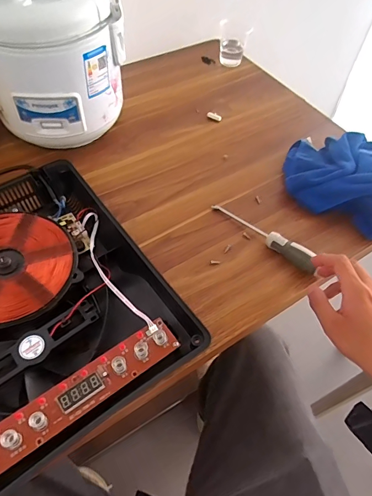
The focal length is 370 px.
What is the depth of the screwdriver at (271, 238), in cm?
52.2
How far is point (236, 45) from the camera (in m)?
0.78
